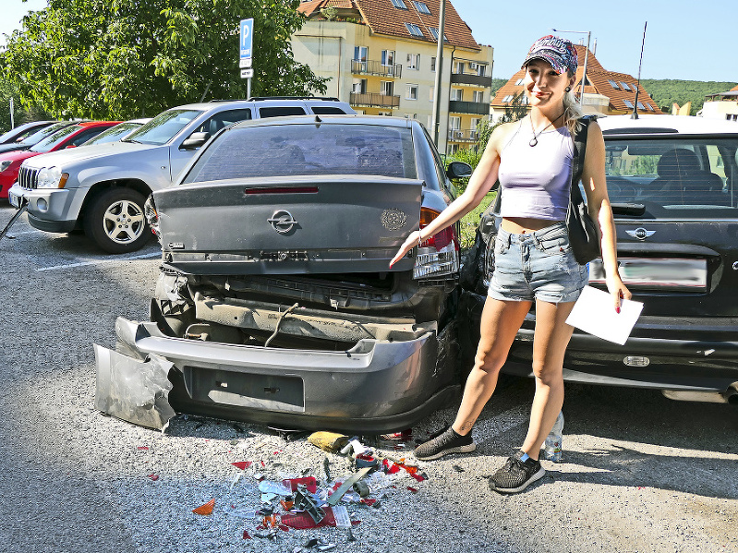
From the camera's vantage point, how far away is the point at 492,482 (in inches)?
126

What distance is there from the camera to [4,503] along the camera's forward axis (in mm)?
2940

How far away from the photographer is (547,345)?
118 inches

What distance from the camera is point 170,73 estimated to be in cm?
1865

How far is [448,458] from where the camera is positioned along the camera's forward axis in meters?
3.49

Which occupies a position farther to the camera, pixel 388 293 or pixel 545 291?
pixel 388 293

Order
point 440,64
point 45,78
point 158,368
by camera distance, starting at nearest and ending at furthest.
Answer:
1. point 158,368
2. point 440,64
3. point 45,78

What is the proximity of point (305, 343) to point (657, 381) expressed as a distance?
1813 millimetres

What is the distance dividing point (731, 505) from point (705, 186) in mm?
1653

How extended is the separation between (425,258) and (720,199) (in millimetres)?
1634

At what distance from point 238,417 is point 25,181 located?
286 inches

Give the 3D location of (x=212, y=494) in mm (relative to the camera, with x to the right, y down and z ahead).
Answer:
(-692, 967, 3083)

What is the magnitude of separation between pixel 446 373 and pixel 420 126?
1.94 meters

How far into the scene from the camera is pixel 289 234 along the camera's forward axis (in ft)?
10.9

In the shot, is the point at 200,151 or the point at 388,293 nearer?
the point at 388,293

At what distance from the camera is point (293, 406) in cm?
336

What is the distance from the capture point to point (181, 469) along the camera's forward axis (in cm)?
331

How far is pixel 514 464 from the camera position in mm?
3218

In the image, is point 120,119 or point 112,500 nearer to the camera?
point 112,500

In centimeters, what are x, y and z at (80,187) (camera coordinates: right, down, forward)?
(-349, -107, 844)

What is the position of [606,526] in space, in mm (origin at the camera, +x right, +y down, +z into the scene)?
(995, 1049, 2892)

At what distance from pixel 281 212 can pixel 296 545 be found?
1.51m

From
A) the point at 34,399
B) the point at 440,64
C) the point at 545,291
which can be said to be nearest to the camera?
the point at 545,291
